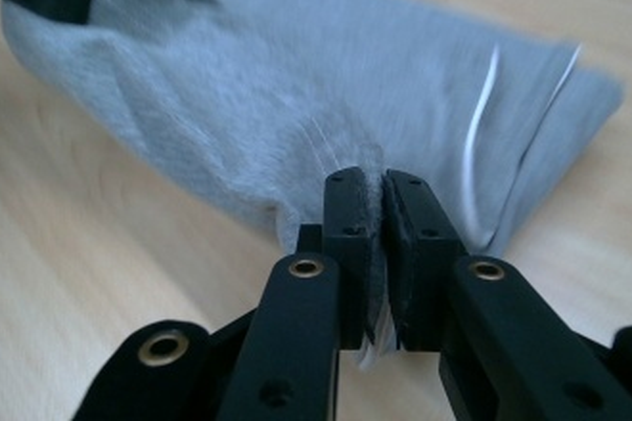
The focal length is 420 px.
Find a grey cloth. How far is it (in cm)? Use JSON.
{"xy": [424, 100], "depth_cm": 20.8}
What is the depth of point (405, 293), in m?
0.08
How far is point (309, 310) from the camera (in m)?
0.06
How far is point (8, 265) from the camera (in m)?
0.19
